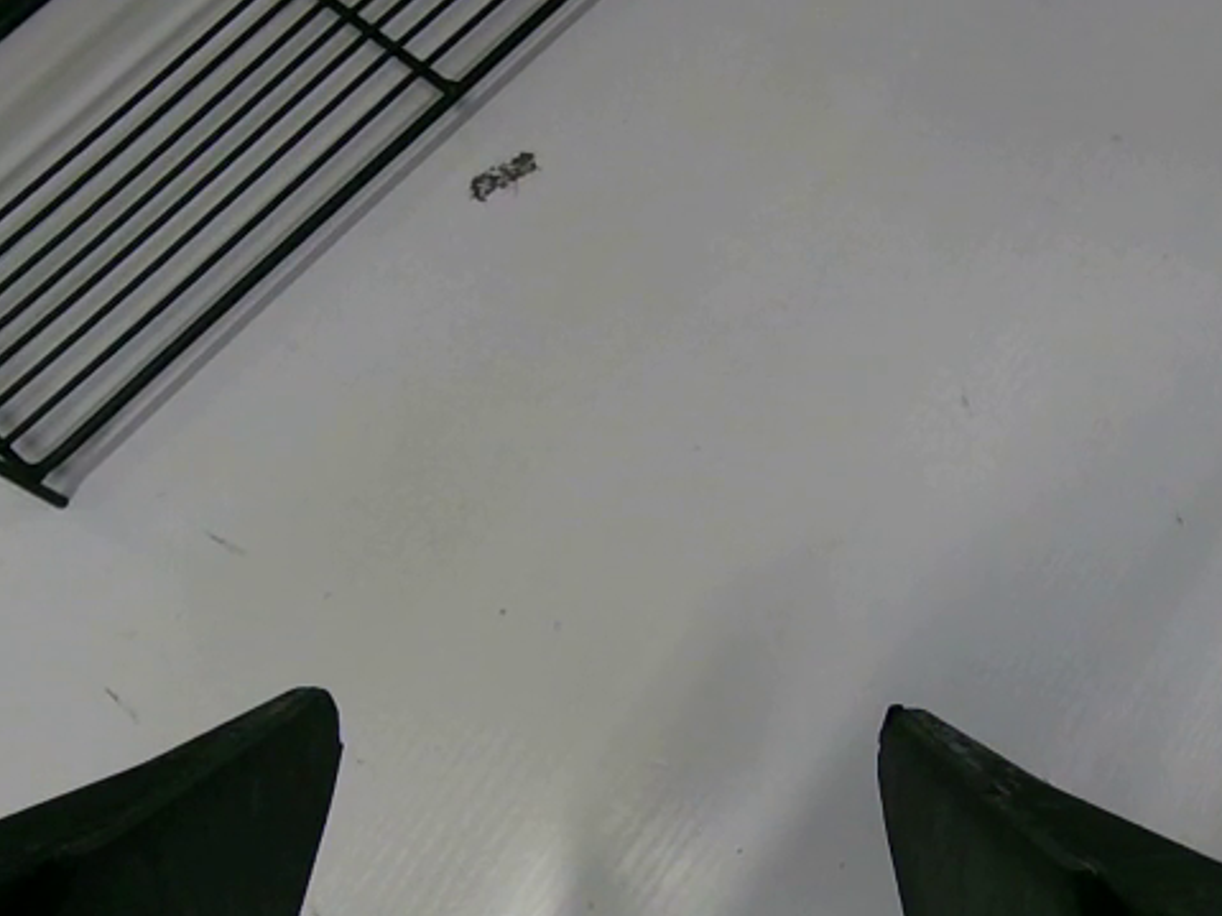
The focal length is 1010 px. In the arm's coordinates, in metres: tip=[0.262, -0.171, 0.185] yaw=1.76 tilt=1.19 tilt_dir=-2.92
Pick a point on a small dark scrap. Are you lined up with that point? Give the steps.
Small dark scrap: pixel (503, 177)
Spot straight below the gripper: (674, 831)
Error right in the picture ≈ -0.065 m
Error up in the picture ≈ 0.245 m
Picture right, in the arm's axes = (cos(yaw), sin(yaw)) = (cos(1.76), sin(1.76)) = (-0.188, 0.982)
Picture up, in the arm's axes = (-sin(yaw), cos(yaw)) = (-0.982, -0.188)
Move = error right × picture right + error up × picture up = -0.065 × (-0.188, 0.982) + 0.245 × (-0.982, -0.188) = (-0.228, -0.110) m
New position = tip + move = (0.262, -0.171) + (-0.228, -0.110) = (0.034, -0.281) m
Distance to move = √((-0.228)² + (-0.110)²) = 0.253 m
Lined up (within 0.02 m)? 0.253 ≥ 0.02, so no
